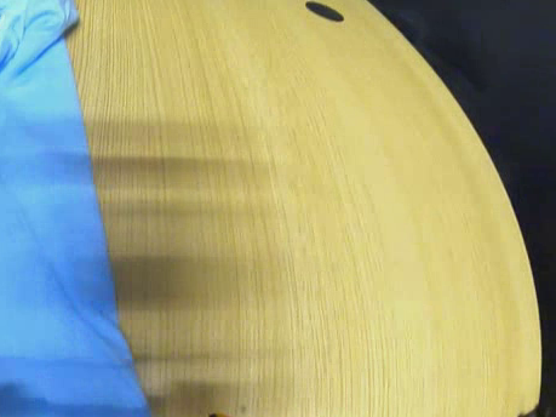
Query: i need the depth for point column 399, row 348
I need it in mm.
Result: 237
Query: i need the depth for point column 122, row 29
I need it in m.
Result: 0.324
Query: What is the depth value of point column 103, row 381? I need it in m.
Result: 0.151
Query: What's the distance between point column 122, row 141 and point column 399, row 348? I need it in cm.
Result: 24.0
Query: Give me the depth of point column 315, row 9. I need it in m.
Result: 0.497
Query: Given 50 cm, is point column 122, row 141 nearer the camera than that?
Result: yes
